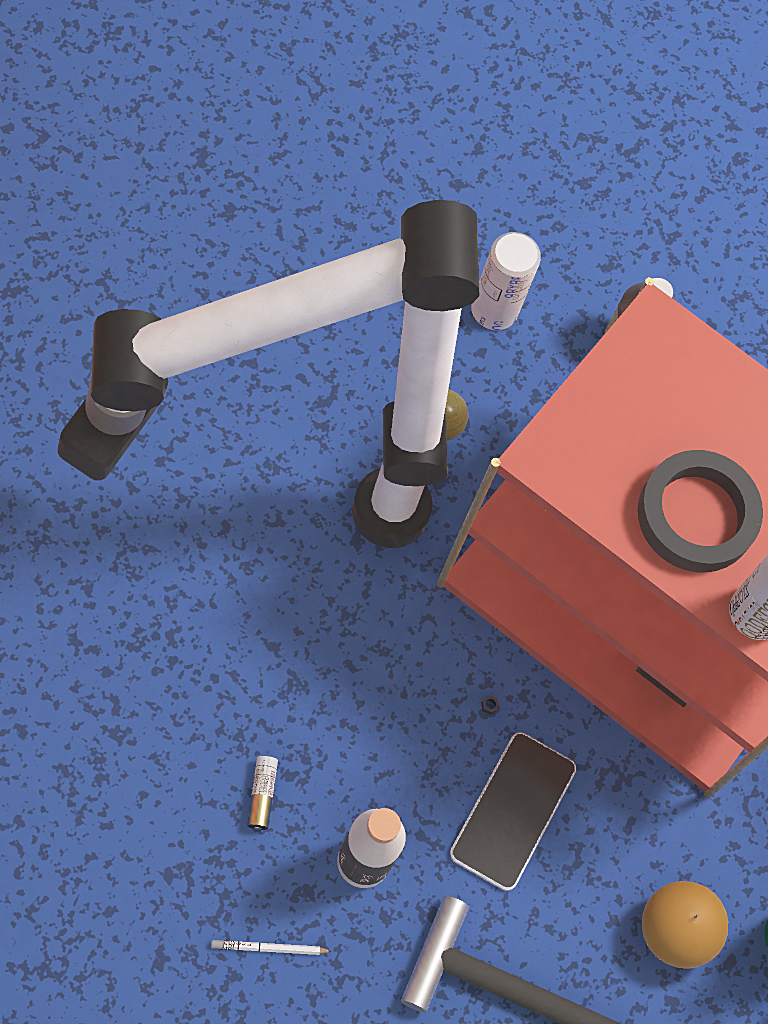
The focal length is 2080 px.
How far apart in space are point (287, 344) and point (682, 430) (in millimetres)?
525

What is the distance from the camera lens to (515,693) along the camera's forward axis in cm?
213.8

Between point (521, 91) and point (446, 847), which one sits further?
point (521, 91)

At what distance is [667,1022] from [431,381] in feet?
2.26

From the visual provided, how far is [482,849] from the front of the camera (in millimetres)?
2066

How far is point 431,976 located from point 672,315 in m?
0.67

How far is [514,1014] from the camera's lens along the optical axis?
6.623ft

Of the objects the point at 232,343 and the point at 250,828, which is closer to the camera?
the point at 232,343

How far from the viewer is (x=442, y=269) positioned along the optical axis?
1627 millimetres

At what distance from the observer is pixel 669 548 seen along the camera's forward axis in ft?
6.00

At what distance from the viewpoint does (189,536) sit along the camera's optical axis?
84.87 inches

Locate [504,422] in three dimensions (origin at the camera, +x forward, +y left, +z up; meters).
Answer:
(2.249, -0.130, 0.097)

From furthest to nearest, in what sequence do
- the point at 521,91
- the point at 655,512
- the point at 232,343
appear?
the point at 521,91 → the point at 655,512 → the point at 232,343

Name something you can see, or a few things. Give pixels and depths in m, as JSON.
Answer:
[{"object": "bottle", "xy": [371, 847], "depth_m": 1.922}, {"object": "hammer", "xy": [482, 974], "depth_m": 2.003}]

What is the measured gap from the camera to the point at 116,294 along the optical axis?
2246 millimetres

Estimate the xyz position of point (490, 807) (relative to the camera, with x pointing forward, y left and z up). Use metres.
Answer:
(2.082, -0.107, -0.296)

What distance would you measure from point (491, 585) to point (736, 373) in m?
0.38

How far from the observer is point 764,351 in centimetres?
232.1
